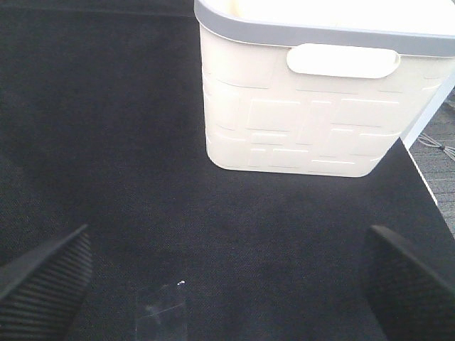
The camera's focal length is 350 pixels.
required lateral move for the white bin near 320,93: right
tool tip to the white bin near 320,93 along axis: 0.219 m
